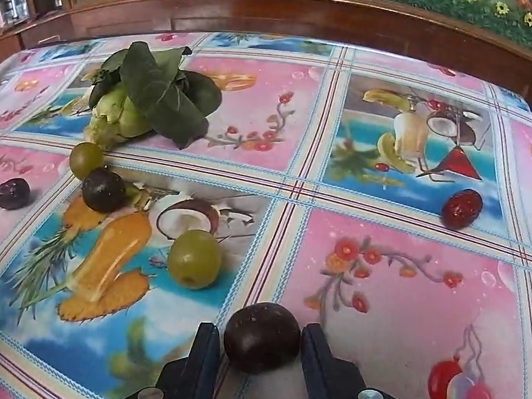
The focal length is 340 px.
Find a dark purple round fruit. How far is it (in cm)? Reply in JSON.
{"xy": [263, 338], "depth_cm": 11.2}
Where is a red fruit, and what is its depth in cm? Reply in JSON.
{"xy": [461, 209], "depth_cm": 16.1}
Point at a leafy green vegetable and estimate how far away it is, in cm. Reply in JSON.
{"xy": [144, 99], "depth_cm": 19.1}
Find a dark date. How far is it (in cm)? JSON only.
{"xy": [12, 193], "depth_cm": 17.3}
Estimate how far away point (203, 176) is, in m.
0.197
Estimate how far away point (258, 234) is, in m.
0.167
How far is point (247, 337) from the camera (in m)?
0.113
